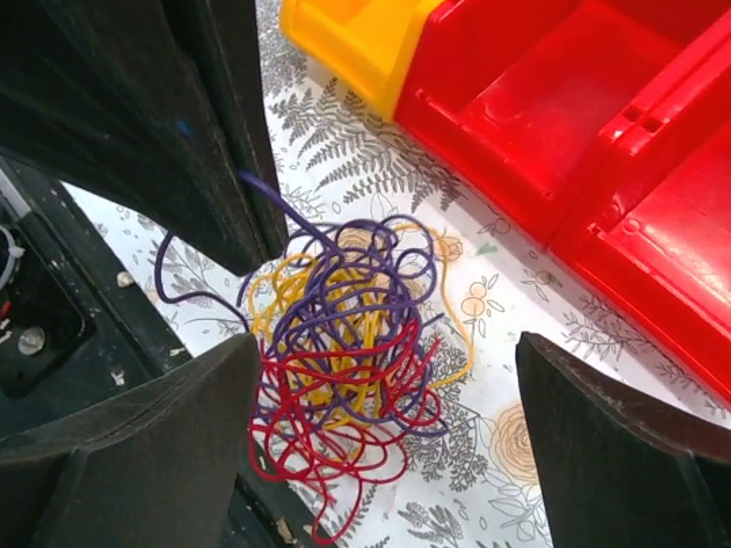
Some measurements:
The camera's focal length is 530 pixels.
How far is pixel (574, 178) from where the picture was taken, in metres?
0.245 m.

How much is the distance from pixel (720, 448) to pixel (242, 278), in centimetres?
I'd say 30.1 cm.

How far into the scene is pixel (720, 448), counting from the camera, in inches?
Estimated at 2.7 in.

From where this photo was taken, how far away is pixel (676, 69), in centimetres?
The camera is 23.0 cm from pixel (676, 69).

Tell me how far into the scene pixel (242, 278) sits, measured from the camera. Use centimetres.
It's roughly 34.2 cm from the lens.

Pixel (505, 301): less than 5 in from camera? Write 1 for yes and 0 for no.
0

